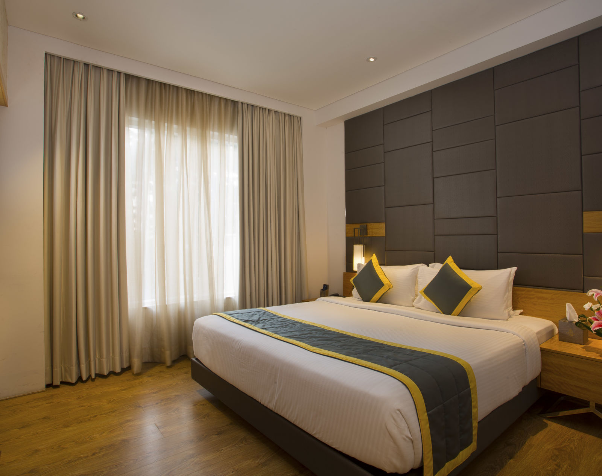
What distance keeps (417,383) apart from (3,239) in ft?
10.6

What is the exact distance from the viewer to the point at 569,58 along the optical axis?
282 cm

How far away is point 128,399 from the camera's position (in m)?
2.84

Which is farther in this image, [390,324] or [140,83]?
[140,83]

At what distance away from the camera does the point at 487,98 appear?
3.30m

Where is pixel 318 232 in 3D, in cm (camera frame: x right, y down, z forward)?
(25, -8, 493)

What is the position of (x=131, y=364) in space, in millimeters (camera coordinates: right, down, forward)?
(-1605, 1197, 3396)

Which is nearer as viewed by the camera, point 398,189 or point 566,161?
point 566,161

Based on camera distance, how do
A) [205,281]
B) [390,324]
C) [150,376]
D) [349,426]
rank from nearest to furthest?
[349,426]
[390,324]
[150,376]
[205,281]

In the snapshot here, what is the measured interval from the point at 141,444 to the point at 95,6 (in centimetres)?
308

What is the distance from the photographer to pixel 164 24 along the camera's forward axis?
290cm

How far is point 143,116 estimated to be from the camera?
3592 millimetres

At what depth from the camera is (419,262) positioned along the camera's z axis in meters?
3.84

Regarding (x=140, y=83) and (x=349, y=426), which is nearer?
(x=349, y=426)

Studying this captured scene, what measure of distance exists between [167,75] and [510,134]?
3320mm

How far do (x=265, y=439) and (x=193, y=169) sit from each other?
2.75m

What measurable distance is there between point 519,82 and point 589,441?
274cm

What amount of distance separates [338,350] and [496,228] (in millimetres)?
2088

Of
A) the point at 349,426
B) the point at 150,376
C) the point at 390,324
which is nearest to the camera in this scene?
the point at 349,426

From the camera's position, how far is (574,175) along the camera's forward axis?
2797mm

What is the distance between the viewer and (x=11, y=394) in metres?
2.87

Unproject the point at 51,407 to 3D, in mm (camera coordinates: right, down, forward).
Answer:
(-1896, 1288, 2729)

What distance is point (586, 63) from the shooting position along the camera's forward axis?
2.74 m
